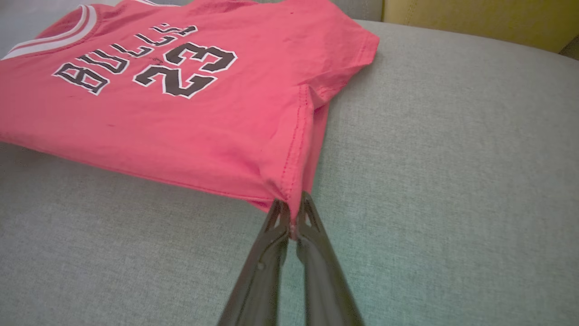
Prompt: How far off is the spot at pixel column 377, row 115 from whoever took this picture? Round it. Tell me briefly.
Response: Roughly 20 centimeters.

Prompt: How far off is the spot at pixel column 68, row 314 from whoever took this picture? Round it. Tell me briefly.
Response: Roughly 15 centimeters.

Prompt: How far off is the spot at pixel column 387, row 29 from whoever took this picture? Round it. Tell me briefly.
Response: Roughly 27 centimeters.

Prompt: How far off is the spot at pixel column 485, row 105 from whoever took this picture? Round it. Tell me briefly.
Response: Roughly 21 centimeters.

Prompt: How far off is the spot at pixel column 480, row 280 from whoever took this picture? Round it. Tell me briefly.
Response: Roughly 14 centimeters.

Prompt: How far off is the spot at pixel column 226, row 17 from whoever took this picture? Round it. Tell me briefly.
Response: Roughly 27 centimeters.

